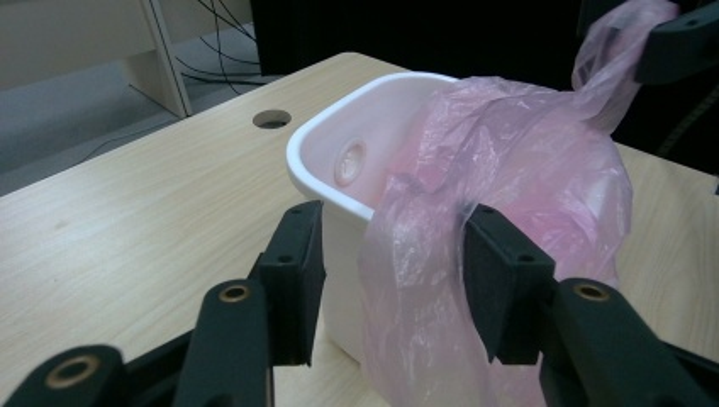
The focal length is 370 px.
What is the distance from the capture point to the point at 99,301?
10.98 inches

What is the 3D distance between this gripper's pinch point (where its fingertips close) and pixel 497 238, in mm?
40

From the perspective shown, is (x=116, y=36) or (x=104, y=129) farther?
(x=104, y=129)

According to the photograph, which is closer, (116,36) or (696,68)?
(696,68)

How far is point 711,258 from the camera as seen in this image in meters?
0.33

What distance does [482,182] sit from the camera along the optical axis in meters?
0.10

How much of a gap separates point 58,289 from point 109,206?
0.311 feet

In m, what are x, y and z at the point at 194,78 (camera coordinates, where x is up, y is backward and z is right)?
(0.672, -1.967, -0.888)

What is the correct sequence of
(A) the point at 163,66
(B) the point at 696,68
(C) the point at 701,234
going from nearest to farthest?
(B) the point at 696,68 < (C) the point at 701,234 < (A) the point at 163,66

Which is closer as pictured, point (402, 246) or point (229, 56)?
point (402, 246)

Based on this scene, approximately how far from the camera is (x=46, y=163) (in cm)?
140.3

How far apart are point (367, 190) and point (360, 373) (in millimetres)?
123

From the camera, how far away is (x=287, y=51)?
1.50 metres

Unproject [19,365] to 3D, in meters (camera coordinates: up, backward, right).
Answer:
(-0.107, -0.243, -0.225)

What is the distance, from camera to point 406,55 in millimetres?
1126

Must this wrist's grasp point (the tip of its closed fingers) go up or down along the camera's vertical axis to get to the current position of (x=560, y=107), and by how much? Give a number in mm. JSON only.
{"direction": "up", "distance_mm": 39}

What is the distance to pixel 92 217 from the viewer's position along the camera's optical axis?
34.3cm

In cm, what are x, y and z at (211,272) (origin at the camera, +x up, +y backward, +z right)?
(-5.6, -30.1, -12.2)

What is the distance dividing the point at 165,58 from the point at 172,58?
0.084 feet

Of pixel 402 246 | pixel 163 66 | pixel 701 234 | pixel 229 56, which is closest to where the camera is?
pixel 402 246

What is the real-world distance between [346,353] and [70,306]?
0.21 metres

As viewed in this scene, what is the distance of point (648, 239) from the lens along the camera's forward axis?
1.128 feet

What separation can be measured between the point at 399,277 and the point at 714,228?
43.1 cm

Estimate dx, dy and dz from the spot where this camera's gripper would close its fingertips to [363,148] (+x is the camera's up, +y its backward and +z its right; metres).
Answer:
(0.041, -0.108, -0.007)

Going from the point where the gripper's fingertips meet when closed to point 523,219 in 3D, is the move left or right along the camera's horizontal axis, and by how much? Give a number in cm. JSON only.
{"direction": "right", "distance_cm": 3.9}

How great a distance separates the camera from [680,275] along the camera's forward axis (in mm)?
314

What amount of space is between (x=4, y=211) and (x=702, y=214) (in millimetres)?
685
